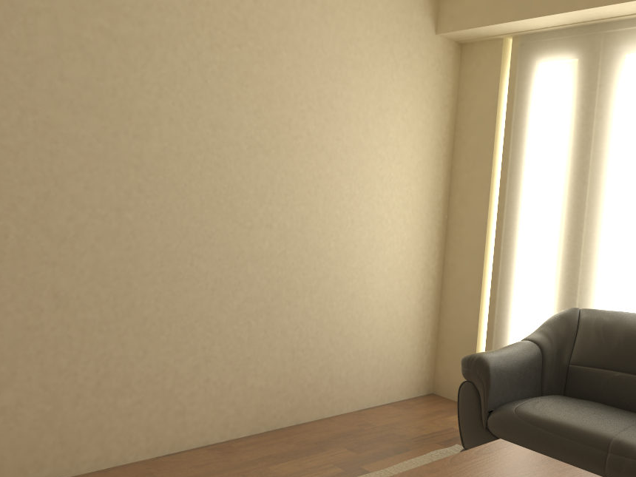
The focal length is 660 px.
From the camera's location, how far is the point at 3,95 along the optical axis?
2.76 m

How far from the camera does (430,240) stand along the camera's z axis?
188 inches

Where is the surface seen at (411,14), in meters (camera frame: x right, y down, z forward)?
(0.63, -1.51, 4.41)

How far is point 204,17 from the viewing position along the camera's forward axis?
3.36 meters

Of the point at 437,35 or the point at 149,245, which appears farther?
the point at 437,35

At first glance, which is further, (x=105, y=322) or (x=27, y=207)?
(x=105, y=322)

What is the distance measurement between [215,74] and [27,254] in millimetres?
1320

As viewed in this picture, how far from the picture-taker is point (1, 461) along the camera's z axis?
2.90 metres

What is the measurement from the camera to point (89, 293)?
3.10 meters

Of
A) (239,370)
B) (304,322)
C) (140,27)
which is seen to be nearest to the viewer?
(140,27)

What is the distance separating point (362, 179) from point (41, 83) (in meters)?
2.08

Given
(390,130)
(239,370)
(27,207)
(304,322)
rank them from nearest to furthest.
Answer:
(27,207)
(239,370)
(304,322)
(390,130)

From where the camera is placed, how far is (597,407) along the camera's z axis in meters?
3.32

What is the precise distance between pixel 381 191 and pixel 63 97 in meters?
2.16

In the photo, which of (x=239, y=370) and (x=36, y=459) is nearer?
(x=36, y=459)

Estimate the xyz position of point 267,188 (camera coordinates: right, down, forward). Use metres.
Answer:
(-0.29, -0.28, 3.74)

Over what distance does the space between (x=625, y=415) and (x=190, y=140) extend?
2.55 m

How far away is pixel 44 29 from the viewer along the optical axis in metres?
2.84

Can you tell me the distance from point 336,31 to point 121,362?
89.9 inches

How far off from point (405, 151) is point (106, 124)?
2.14 m

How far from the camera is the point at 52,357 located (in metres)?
3.01

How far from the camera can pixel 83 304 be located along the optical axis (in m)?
3.08

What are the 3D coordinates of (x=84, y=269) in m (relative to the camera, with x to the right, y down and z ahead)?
(-1.10, 0.15, 3.07)
